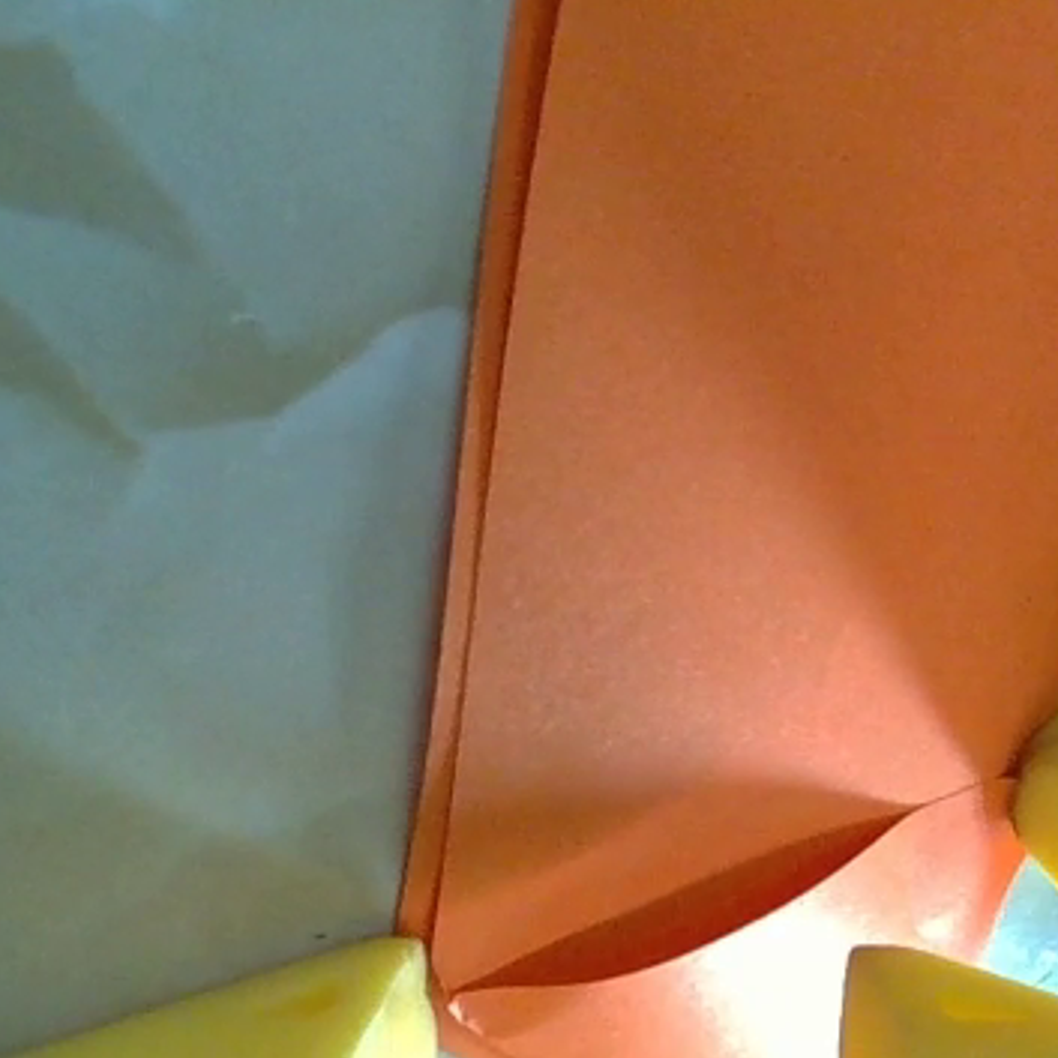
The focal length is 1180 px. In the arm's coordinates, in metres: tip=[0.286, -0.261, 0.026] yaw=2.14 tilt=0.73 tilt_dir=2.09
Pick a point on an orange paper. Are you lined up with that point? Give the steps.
Orange paper: pixel (891, 139)
Going straight down, the gripper lands at: (550, 923)
Gap right in the image ≈ 0.034 m
Gap up in the image ≈ 0.061 m
Image right, in the arm's axes = (cos(yaw), sin(yaw)) = (cos(2.14), sin(2.14)) = (-0.539, 0.842)
Image up, in the arm's axes = (-sin(yaw), cos(yaw)) = (-0.842, -0.539)
Move = gap right × image right + gap up × image up = 0.034 × (-0.539, 0.842) + 0.061 × (-0.842, -0.539) = (-0.070, -0.004) m
Target = tip + move = (0.286, -0.261) + (-0.070, -0.004) = (0.216, -0.265) m
Length of the move = √((-0.070)² + (-0.004)²) = 0.070 m
Lined up (within 0.02 m)? 0.070 ≥ 0.02, so no
